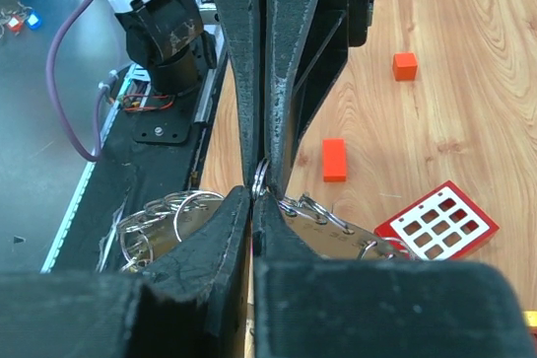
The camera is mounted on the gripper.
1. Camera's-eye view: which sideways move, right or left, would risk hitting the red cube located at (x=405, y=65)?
right
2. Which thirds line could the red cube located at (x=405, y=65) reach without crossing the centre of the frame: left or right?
right
